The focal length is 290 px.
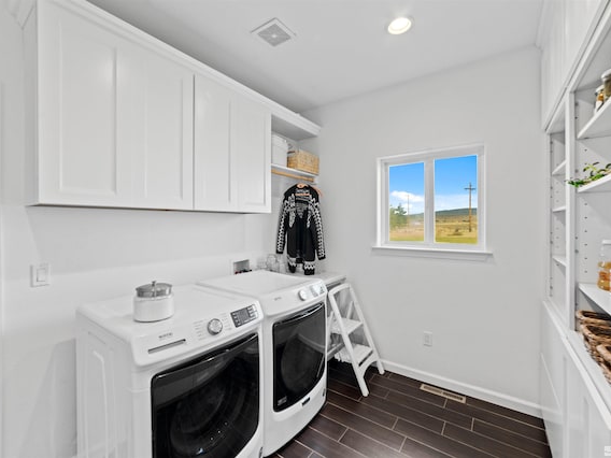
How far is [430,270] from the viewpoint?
2496 mm

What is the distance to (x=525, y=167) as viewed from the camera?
6.95 feet

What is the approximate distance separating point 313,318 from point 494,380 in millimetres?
1497

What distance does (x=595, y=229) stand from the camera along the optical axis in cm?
136

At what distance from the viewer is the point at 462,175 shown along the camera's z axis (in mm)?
2497

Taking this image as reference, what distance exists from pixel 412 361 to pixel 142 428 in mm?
2206

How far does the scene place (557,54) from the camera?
1551 millimetres

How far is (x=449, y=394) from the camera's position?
234 cm

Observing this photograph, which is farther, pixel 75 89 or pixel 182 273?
pixel 182 273

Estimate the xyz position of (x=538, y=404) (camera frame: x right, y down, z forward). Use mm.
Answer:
(1646, 1244, 2065)

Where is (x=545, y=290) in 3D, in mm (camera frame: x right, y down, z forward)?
(1644, 424, 1999)

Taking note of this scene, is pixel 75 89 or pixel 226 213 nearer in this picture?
pixel 75 89

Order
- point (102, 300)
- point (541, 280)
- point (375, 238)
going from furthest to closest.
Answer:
point (375, 238), point (541, 280), point (102, 300)

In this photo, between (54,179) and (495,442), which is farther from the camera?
(495,442)

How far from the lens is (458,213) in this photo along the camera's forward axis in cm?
251

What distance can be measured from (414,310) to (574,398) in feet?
4.56

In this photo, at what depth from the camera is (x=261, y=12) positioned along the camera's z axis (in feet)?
5.62

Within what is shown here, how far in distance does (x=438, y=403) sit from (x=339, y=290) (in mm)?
1138

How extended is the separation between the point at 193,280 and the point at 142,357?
119 centimetres

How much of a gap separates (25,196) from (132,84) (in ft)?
2.59

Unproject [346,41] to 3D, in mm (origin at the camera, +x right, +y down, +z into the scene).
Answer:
(284, -1287, 1995)

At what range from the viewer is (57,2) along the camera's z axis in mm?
1314

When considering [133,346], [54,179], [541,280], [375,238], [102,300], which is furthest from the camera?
[375,238]
